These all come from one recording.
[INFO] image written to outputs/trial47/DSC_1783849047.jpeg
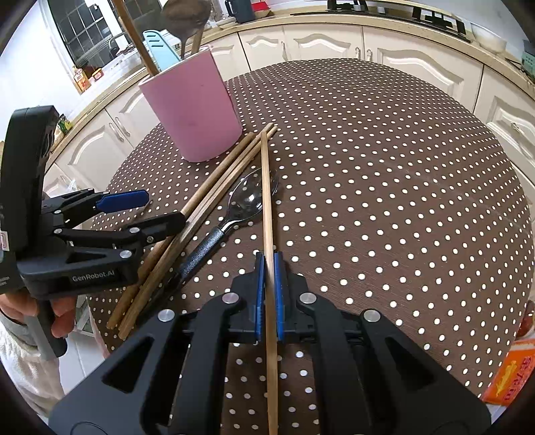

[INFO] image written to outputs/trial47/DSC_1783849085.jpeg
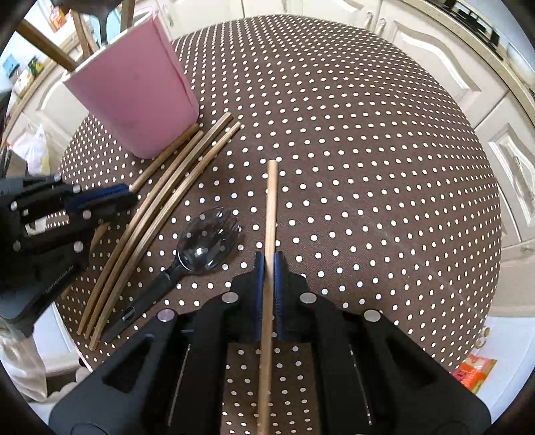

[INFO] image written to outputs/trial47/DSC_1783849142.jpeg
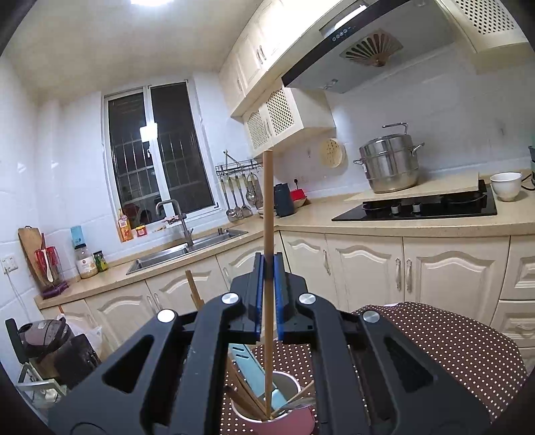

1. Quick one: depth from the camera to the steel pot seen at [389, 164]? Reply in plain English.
Looks like 0.773 m.
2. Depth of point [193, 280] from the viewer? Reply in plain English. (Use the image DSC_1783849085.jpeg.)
The depth is 0.128 m.
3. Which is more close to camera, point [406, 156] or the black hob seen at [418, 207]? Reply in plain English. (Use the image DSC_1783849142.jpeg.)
The black hob seen at [418, 207] is closest.
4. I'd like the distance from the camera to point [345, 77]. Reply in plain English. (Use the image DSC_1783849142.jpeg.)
It's roughly 0.988 m from the lens.
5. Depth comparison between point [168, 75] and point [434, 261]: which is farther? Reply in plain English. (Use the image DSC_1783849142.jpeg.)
Looks like point [168, 75].
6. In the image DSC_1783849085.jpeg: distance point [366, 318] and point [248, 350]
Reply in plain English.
roughly 0.088 m
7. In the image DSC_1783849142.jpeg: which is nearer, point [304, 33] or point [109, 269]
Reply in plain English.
Looks like point [304, 33].
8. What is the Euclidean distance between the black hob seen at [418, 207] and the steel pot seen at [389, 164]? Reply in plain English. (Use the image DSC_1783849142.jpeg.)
Close to 0.253 m.
